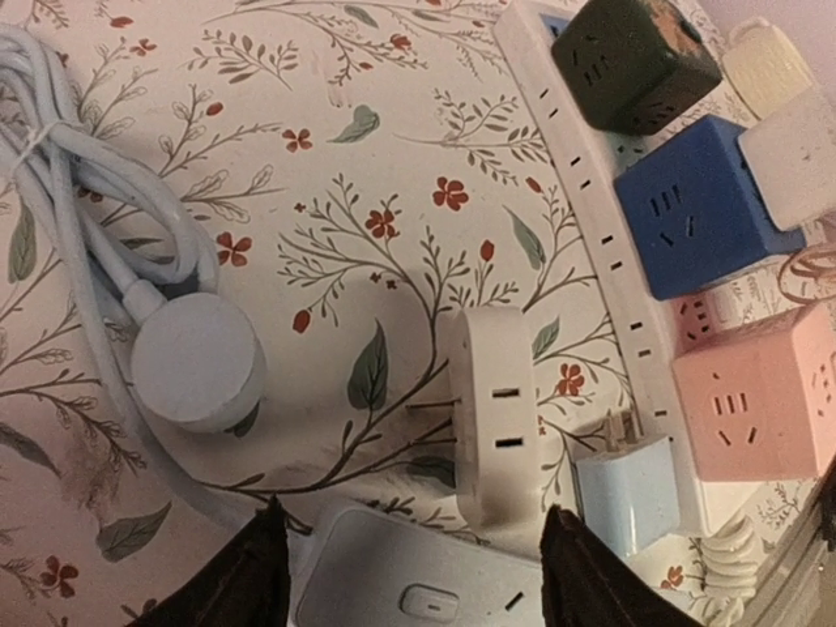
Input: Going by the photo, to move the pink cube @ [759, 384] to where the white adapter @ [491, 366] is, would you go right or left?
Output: left
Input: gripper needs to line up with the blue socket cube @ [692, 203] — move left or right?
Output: right
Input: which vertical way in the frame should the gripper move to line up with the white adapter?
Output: up
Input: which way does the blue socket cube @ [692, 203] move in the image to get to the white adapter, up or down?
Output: down
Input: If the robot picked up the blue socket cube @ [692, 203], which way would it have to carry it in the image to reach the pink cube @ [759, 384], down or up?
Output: down
